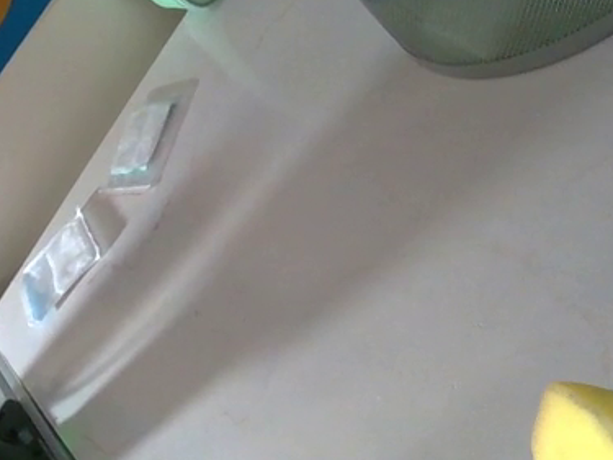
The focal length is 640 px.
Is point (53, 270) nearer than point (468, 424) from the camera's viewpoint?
No

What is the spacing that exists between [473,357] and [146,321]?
28.2 cm

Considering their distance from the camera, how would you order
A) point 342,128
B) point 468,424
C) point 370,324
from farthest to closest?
point 342,128, point 370,324, point 468,424

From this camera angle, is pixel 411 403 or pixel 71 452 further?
pixel 71 452

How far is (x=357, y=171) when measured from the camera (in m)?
0.471

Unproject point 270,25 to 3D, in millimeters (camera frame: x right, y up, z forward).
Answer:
(-36, 206, 636)

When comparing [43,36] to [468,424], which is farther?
[43,36]

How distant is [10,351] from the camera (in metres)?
0.642

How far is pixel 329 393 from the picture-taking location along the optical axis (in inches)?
15.71

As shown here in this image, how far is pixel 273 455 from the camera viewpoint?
1.315 feet

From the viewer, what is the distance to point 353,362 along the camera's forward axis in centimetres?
39.9

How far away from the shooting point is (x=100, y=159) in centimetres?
72.1

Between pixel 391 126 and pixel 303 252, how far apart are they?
0.111 metres

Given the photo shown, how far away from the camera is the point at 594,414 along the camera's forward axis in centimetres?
8.8

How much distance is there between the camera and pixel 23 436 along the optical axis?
0.542 m

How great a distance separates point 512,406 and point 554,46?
219 millimetres

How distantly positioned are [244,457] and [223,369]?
0.066m

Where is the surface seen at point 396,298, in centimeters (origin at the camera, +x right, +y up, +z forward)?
(5.3, -4.1, 40.3)

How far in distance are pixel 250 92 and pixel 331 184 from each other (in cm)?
16.7

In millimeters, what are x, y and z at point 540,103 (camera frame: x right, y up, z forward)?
(142, 78, 409)

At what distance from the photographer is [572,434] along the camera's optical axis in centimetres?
9.3

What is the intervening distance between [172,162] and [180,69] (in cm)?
14.0

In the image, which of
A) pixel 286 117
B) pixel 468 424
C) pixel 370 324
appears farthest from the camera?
pixel 286 117
